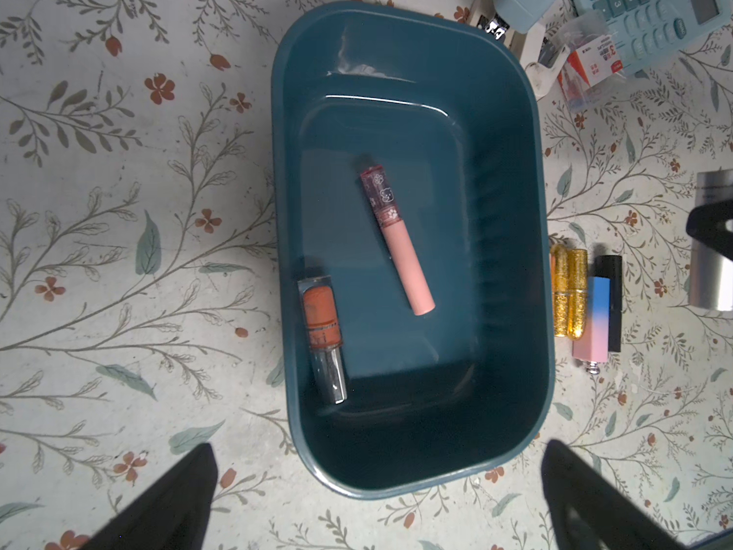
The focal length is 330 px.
Q1. If the gripper swept sideways toward the blue calculator, which of its sides, right or left, would the gripper reach first, as seen from the camera?
A1. left

Q2. Would light from a torch held at the pink lipstick tube have to travel left or right across the picture to reach the blue calculator?
A2. right

Q3. If a crop mistakenly cut the part of the teal storage box at x=490, y=232 out of the photo, which half was kept, left or right?
A3. left

